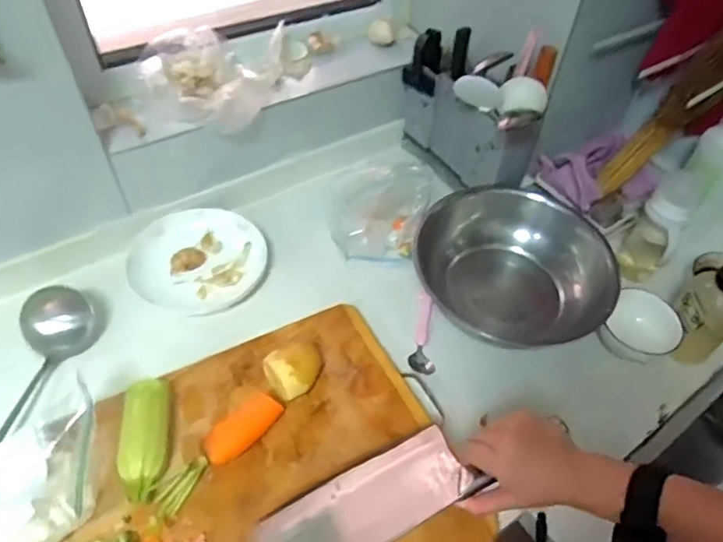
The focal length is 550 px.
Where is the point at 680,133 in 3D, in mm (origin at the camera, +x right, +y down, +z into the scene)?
(486, -210, 805)

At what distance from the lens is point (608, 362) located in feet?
2.490

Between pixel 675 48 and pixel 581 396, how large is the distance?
51.7 centimetres

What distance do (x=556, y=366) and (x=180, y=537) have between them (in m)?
0.519

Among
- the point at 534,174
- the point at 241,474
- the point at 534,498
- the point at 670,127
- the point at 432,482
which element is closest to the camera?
the point at 534,498

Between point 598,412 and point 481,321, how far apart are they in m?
0.210

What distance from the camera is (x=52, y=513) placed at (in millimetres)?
571

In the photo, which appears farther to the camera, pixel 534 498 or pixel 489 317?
pixel 489 317

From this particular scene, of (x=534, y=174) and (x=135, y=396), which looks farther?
(x=534, y=174)

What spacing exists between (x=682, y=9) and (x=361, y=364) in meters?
0.658

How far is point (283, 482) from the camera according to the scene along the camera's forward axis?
63.8 centimetres

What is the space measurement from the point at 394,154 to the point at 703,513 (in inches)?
31.61

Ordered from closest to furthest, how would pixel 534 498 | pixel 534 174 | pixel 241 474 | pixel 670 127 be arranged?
1. pixel 534 498
2. pixel 241 474
3. pixel 670 127
4. pixel 534 174

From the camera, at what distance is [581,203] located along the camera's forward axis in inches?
31.71

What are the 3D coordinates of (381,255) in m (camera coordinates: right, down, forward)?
(0.032, -0.025, 0.861)

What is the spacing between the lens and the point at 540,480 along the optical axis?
484mm

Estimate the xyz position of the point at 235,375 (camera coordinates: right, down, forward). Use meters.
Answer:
(-0.159, 0.134, 0.721)

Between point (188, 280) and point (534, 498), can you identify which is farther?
point (188, 280)

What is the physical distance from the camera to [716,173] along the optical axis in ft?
2.569

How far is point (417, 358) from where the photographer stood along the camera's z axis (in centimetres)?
76.6

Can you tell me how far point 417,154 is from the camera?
40.09 inches

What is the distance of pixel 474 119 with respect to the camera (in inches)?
32.79

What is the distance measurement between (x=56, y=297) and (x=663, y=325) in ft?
2.679
